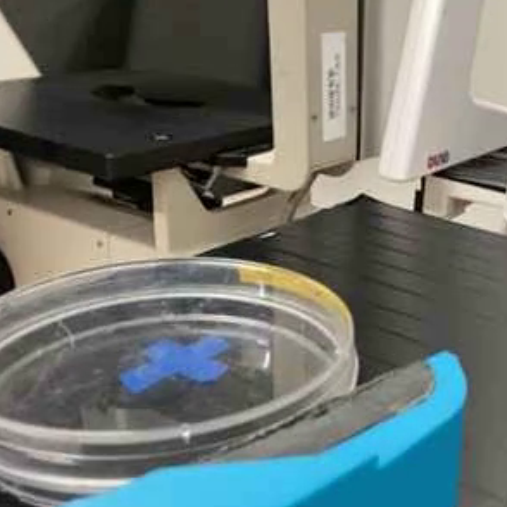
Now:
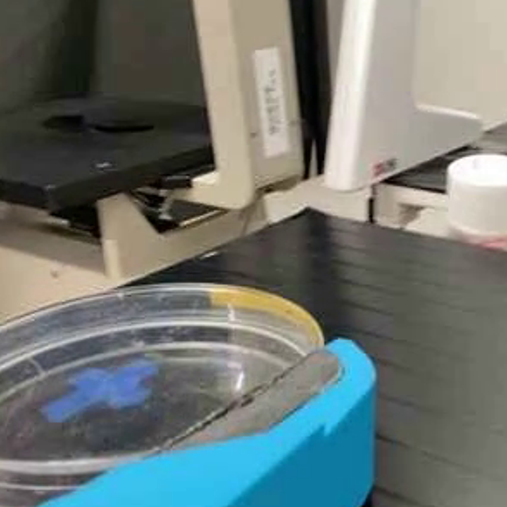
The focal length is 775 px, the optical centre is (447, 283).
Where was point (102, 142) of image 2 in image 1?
[154, 115]
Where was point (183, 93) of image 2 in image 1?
[222, 74]
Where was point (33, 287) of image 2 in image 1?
[77, 254]
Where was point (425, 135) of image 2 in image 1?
[477, 130]
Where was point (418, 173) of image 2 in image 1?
[467, 168]
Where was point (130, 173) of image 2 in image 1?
[189, 147]
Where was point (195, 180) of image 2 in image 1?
[251, 159]
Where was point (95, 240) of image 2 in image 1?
[142, 212]
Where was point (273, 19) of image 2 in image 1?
[341, 3]
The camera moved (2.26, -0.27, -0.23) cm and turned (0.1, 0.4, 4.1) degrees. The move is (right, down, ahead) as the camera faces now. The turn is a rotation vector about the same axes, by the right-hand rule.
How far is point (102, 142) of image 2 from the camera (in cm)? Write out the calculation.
In image 1: (154, 115)
Lens distortion: small
Corrected for the turn = (154, 115) rotated by (-0.1, -0.4, -4.1) degrees = (137, 138)
Disparity in x = 137 − 102 = 35 px
Pixels from centre = 137 − 447 = -310 px
Depth = (focal length × move right − pixels from centre × move ahead) / disparity = (775 × 2.26 − (-310) × (-0.23)) / 35 = (1751.5 − 71.3) / 35 = 1680.2 / 35 = 48.0 cm
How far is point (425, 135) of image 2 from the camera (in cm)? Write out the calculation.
In image 1: (477, 130)
Lens distortion: small
Corrected for the turn = (477, 130) rotated by (-0.1, -0.4, -4.1) degrees = (461, 130)
Disparity in x = 461 − 425 = 36 px
Pixels from centre = 461 − 447 = 14 px
Depth = (focal length × move right − pixels from centre × move ahead) / disparity = (775 × 2.26 − 14 × (-0.23)) / 36 = (1751.5 − (-3.22)) / 36 = 1754.72 / 36 = 48.7 cm
